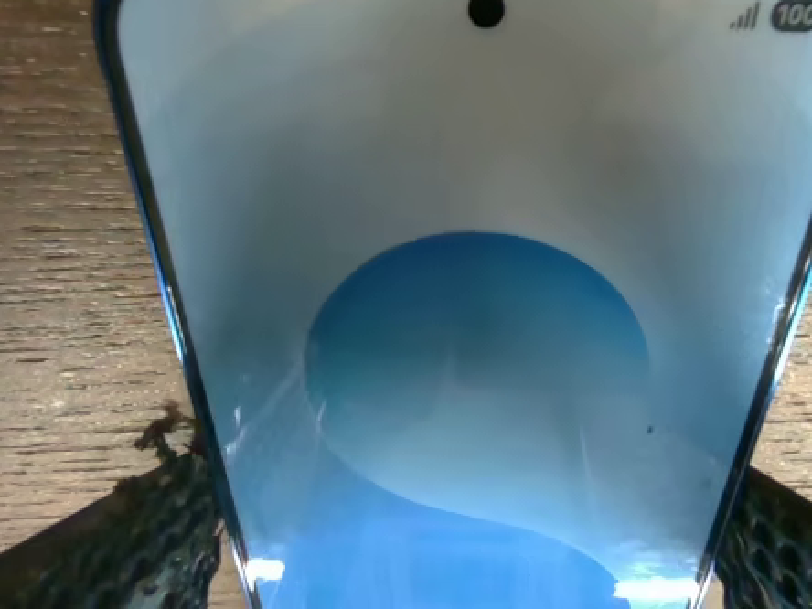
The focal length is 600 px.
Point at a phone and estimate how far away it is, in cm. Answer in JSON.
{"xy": [489, 154], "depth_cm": 6.1}
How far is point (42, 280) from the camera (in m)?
0.080
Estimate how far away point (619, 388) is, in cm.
7.5
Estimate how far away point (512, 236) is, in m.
0.066
